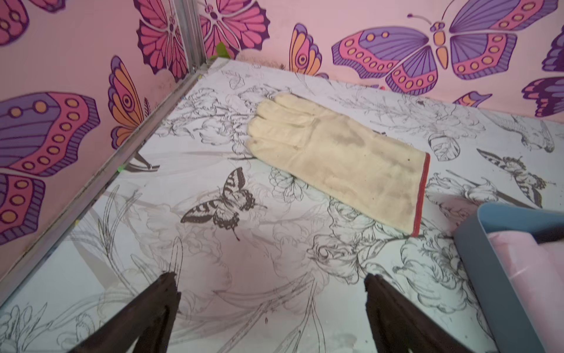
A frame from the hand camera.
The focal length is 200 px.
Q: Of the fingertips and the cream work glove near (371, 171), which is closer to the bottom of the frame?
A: The fingertips are nearer the bottom of the frame than the cream work glove near (371, 171).
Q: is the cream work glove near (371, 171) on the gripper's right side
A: yes
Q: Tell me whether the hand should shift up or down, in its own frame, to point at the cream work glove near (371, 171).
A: The gripper should go down.
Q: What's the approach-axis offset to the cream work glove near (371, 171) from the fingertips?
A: The cream work glove near (371, 171): 6.5 inches.
